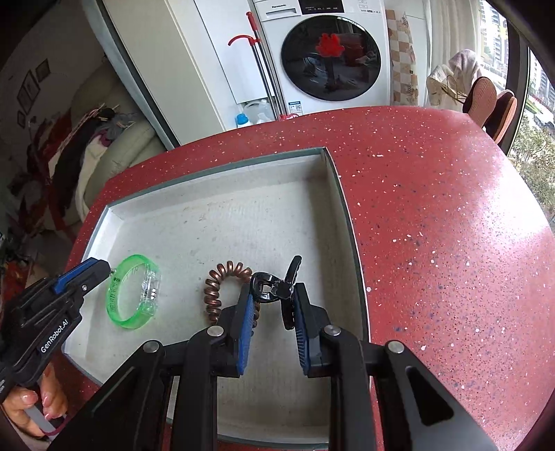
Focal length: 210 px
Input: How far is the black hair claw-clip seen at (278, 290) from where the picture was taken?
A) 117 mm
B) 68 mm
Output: A)
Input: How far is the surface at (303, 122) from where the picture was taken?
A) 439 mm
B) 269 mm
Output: B)
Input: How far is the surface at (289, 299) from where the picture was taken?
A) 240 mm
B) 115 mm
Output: B)
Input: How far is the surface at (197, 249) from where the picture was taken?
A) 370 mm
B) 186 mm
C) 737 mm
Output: B)
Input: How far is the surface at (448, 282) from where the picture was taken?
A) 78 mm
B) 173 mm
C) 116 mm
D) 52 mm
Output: C)
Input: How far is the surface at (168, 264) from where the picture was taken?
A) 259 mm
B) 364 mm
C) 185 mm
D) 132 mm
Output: C)
